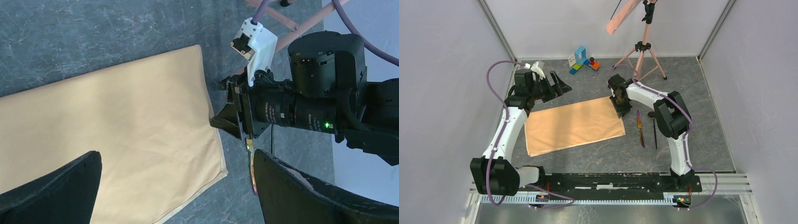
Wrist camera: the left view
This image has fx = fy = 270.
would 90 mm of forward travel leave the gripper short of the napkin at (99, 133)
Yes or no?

yes

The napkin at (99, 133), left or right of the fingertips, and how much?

It comes to 10.1 cm to the left.

